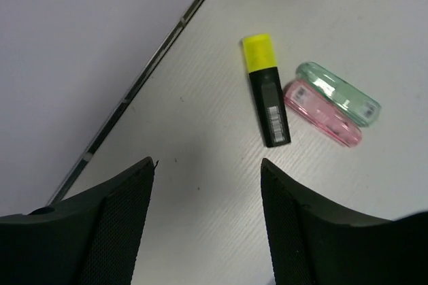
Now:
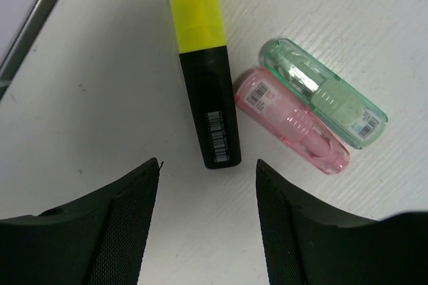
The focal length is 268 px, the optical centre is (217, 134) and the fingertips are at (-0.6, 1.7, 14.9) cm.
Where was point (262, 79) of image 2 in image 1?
[301, 85]
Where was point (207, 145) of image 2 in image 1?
[269, 130]
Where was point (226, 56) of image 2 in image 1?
[277, 72]
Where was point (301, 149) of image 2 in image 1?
[329, 130]
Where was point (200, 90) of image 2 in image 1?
[263, 93]
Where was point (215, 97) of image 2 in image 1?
[272, 98]
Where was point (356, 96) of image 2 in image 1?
[358, 93]
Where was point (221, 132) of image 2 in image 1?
[278, 120]
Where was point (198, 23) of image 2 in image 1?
[260, 54]
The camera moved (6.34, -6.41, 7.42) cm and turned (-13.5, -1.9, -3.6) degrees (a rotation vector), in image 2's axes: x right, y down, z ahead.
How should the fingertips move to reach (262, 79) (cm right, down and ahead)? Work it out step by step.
Match in image 1: (301, 85)
Lens distortion: small
Without the rotation = (301, 85) rotated by (13.5, 1.9, 3.6) degrees = (323, 21)
Parallax in x = 323 - 262 = 61 px
Pixels from centre = 323 - 217 = 106 px
Depth = (focal length * move right - pixels from centre * move ahead) / parallax = (268 * 6.34 - 106 * 7.42) / 61 = (1699.12 - 786.52) / 61 = 912.6 / 61 = 15.0 cm
Right of the camera = (x - centre x) * depth / focal length = (262 - 217) * 15.0 / 268 = 2.5 cm
Down from the camera = (y - centre y) * depth / focal length = (79 - 134) * 15.0 / 268 = -3.1 cm
From the fingertips = (right, down, depth) - fingertips = (2.5, -3.1, 15.0) - (-0.6, 1.7, 14.9) = (3.1, -4.8, 0.1) cm
Is that point where the fingertips would close? no
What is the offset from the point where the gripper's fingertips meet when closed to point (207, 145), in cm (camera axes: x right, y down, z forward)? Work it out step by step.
Match in image 1: (269, 130)
Lens distortion: small
Without the rotation = (269, 130) rotated by (13.5, 1.9, 3.6) degrees = (282, 69)
Parallax in y = 69 - 145 = -76 px
Pixels from centre = 69 - 134 = -65 px
Depth = (focal length * move down - pixels from centre * move ahead) / parallax = (268 * (-6.41) - (-65) * 7.42) / (-76) = (-1717.88 - (-482.3)) / (-76) = -1235.58 / (-76) = 16.3 cm
Right of the camera = (x - centre x) * depth / focal length = (207 - 217) * 16.3 / 268 = -0.6 cm
Down from the camera = (y - centre y) * depth / focal length = (145 - 134) * 16.3 / 268 = 0.7 cm
From the fingertips = (right, down, depth) - fingertips = (-0.6, 0.7, 16.3) - (-0.6, 1.7, 14.9) = (0.0, -1.0, 1.4) cm
Is that point where the fingertips would close? no
